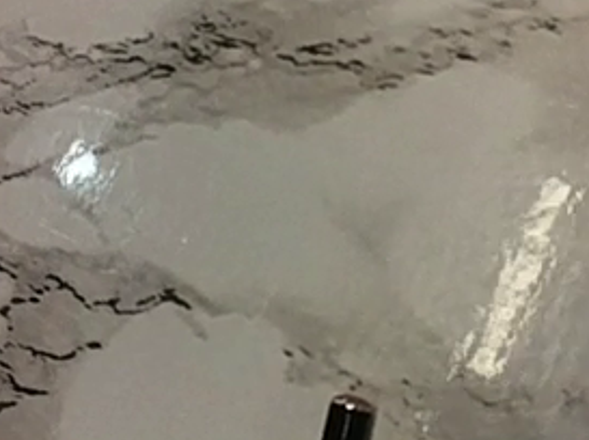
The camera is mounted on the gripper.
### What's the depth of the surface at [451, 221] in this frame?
110 millimetres

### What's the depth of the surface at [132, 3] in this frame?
139 millimetres

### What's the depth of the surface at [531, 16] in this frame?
117 millimetres

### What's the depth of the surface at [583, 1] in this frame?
115 millimetres

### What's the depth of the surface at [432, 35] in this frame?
120 millimetres

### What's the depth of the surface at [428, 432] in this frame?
102 millimetres

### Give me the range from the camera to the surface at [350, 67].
122 millimetres

